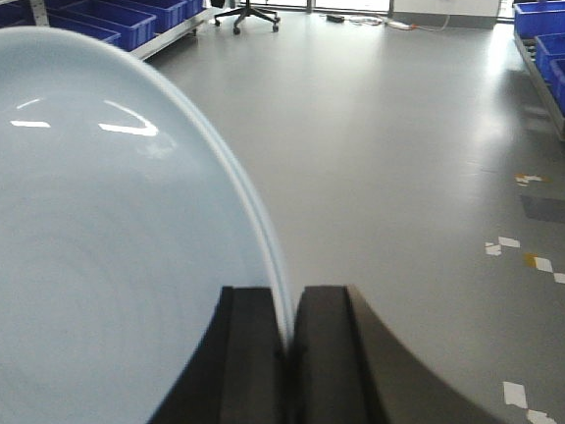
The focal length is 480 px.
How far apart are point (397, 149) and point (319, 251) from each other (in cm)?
89.9

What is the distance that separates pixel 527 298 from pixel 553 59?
1437 mm

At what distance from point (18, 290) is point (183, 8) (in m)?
3.756

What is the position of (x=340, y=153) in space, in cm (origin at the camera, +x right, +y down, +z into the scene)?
(27.9, -28.0, 230.7)

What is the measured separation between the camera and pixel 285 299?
0.121 m

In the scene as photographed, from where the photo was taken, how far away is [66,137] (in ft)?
0.548

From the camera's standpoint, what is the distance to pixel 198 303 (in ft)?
0.532

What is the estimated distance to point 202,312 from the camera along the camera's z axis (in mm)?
157

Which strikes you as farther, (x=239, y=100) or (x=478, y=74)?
(x=478, y=74)

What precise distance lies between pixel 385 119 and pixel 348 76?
749 mm

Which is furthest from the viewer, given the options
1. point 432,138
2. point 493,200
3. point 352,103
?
point 352,103

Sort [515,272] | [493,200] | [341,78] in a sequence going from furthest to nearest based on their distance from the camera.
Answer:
[341,78] > [493,200] > [515,272]

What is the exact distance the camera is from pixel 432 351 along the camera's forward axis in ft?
4.421

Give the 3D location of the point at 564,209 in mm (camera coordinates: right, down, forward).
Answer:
(1103, -11, 1909)

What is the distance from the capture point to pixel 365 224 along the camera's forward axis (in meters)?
1.835

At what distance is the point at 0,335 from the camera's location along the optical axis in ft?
0.587

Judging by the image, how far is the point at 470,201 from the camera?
1.961 m

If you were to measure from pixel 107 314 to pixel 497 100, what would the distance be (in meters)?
3.115

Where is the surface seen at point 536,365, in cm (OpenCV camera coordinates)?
(67.0, 40.5, 130.9)

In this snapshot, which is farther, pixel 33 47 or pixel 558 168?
pixel 558 168

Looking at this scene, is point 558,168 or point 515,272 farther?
point 558,168

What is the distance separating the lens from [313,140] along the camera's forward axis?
2.425 m

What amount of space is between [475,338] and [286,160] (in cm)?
116.9
